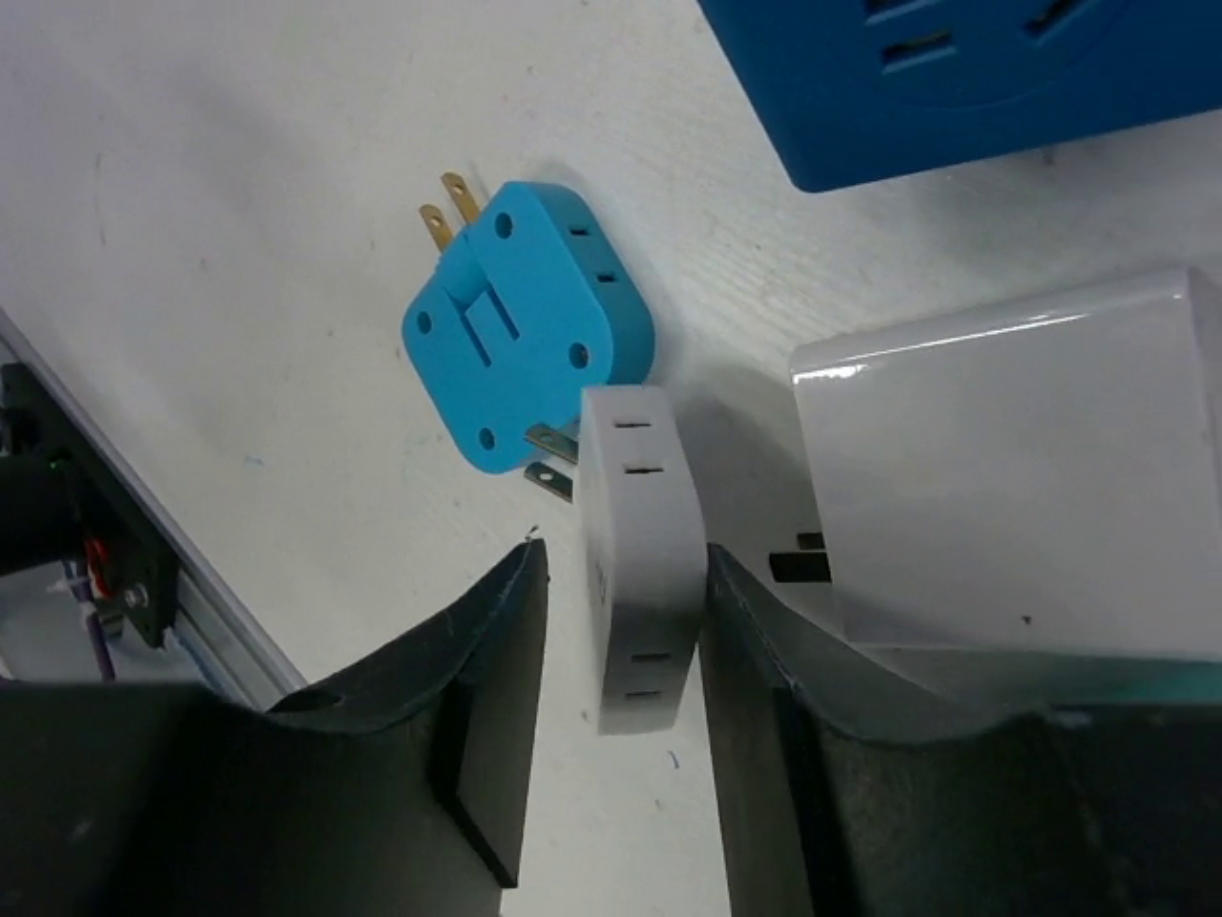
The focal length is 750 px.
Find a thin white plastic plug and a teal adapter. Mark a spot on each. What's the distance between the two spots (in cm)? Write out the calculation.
Thin white plastic plug: at (638, 507), depth ~ 12.7 cm
Teal adapter: at (526, 327), depth ~ 17.6 cm
Gap across the image ~ 4.7 cm
Depth gap = 17.6 - 12.7 = 4.9 cm
Straight-line distance = sqrt(gap across the image**2 + depth gap**2) = sqrt(4.7**2 + 4.9**2) = 6.8 cm
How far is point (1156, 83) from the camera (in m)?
0.078
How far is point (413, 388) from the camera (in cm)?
23.3
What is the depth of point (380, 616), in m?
0.277
